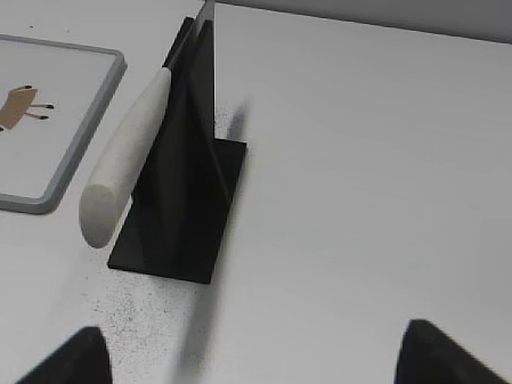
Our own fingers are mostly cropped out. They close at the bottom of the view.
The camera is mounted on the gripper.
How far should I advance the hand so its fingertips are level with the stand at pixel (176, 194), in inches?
Close to 10.7 inches.
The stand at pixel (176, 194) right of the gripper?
Nope.
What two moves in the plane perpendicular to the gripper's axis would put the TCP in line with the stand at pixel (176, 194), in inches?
Move the gripper 2.1 inches to the left and 2.0 inches down.
